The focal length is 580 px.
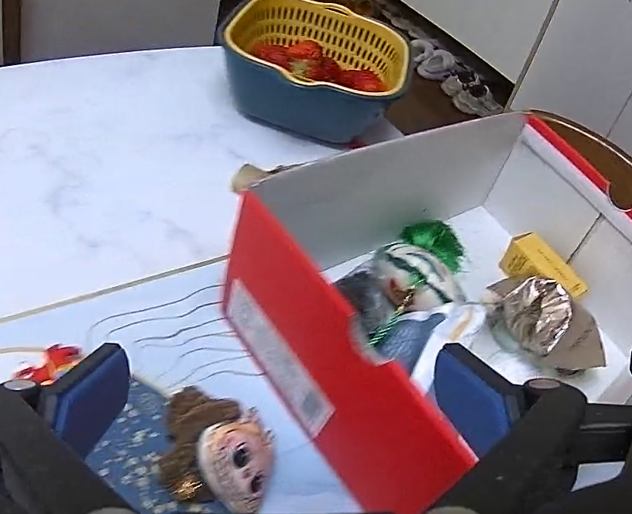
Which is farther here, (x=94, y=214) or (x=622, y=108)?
(x=622, y=108)

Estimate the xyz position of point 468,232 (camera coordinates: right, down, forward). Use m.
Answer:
(0.134, -0.020, 0.496)

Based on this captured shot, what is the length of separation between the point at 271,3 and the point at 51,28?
824 mm

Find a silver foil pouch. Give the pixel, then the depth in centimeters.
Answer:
[541, 314], 36.7 centimeters

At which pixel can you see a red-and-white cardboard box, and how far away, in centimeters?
(313,357), 30.1 centimeters

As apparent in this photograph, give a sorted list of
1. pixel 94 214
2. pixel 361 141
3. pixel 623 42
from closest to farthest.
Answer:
pixel 94 214
pixel 361 141
pixel 623 42

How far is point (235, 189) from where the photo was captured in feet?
1.50

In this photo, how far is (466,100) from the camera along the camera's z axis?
215.2 cm

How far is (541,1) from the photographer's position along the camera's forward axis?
1.85 m

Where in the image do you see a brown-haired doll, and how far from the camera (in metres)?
(231, 453), 0.275 metres

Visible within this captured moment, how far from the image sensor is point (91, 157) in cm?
44.5

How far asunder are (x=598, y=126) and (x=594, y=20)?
375 millimetres

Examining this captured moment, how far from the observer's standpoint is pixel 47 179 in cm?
41.7

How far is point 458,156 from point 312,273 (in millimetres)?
208

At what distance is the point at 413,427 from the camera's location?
0.818 feet

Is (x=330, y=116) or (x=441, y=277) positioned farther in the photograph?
(x=330, y=116)

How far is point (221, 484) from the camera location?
27.3 cm

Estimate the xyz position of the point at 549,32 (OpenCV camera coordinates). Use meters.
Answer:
(0.862, -0.796, 1.876)

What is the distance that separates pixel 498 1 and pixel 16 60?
1745 millimetres

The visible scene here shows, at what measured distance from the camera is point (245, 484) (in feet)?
0.91
